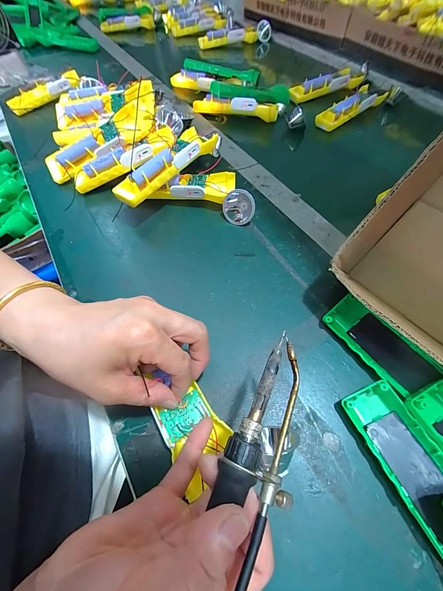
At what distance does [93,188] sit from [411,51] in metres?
0.755

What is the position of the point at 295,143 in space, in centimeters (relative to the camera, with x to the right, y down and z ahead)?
(14.6, -29.8, 49.7)

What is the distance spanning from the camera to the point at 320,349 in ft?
0.850

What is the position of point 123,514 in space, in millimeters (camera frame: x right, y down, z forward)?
(-58, 130, 150)

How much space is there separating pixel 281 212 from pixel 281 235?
4.6 centimetres

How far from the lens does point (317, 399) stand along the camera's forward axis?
23.5 cm

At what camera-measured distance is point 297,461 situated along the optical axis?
0.211m

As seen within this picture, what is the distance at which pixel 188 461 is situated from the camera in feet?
0.593

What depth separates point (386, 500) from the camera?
7.71 inches

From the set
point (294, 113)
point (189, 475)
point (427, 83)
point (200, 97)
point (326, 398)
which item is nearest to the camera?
point (189, 475)

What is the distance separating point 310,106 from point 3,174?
714 millimetres

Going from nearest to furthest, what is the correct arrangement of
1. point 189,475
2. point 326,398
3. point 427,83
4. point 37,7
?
1. point 189,475
2. point 326,398
3. point 427,83
4. point 37,7

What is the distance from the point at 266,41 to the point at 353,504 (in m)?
1.068

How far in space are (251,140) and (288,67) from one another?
51.9 centimetres

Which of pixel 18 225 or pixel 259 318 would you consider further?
pixel 18 225

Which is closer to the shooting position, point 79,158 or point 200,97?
point 79,158

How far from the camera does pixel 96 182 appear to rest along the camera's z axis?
37.2 cm

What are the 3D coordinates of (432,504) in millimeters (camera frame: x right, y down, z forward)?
(157, 155, 188)

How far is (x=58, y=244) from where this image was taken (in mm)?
334

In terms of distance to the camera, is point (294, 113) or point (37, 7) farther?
point (37, 7)

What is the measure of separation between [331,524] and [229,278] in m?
0.236

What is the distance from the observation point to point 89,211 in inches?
14.74

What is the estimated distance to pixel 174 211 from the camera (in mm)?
369
